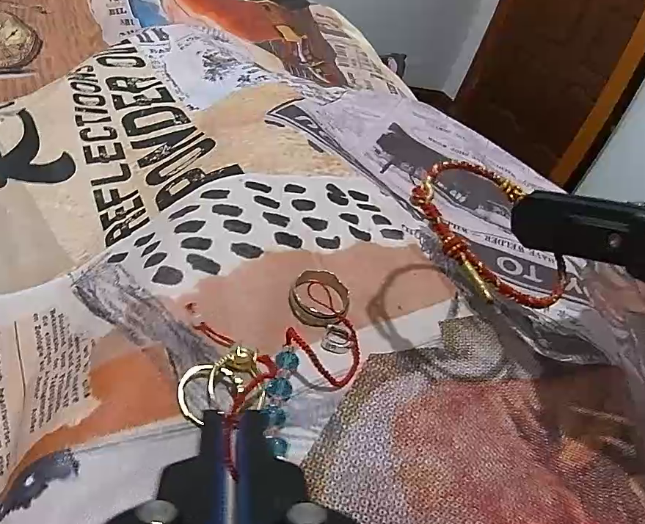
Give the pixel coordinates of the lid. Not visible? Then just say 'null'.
null
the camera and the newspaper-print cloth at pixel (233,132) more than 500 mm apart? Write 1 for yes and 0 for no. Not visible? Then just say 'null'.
0
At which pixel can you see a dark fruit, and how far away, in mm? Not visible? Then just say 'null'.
null
